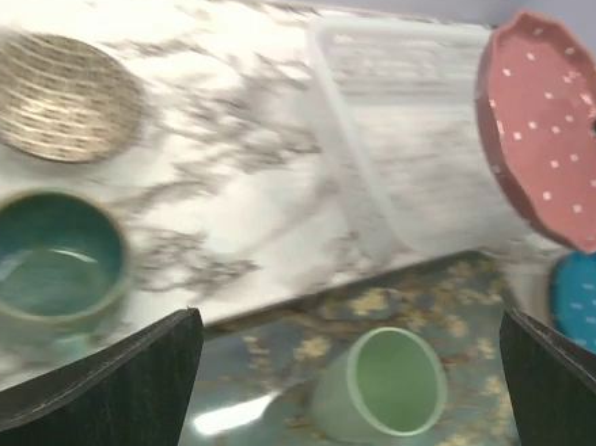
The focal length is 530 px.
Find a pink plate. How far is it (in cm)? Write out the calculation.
Pixel: (542, 95)
Opposite edges: (516, 16), (590, 251)
Size in pixels = sqrt((590 - 516)^2 + (251 - 16)^2) = 246 px
Real size: about 19.4 cm
Depth = focal length * real size / size in pixels = 530 * 19.4 / 246 = 41.8 cm
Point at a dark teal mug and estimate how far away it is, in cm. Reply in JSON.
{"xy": [45, 263], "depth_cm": 38.2}
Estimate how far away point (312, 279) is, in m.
0.512
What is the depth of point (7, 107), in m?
0.404
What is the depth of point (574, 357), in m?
0.107
